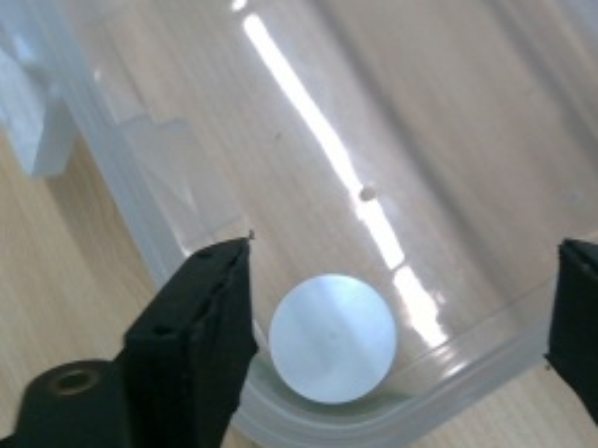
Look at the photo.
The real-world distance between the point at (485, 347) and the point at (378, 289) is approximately 5.1 centimetres.
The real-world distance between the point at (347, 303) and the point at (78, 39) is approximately 19.1 centimetres.
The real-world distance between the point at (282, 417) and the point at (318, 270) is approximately 10.9 centimetres.
